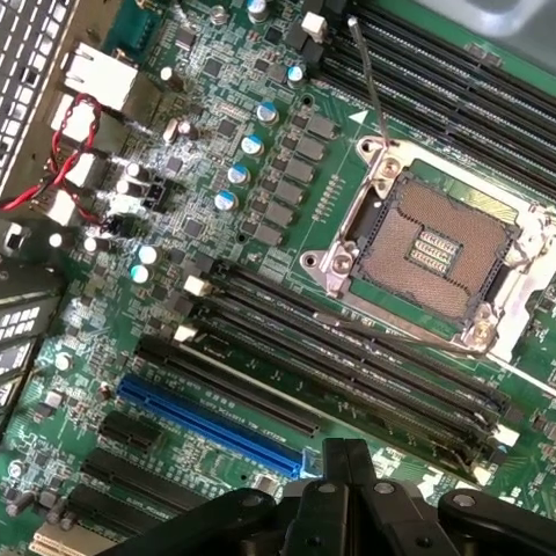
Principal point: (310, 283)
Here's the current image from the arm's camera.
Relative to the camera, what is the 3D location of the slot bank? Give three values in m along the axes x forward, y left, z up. (0.210, -0.017, -0.036)
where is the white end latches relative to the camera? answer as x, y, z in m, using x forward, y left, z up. (0.194, -0.083, -0.065)
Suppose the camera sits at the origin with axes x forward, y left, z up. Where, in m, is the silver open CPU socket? (0.204, -0.055, 0.016)
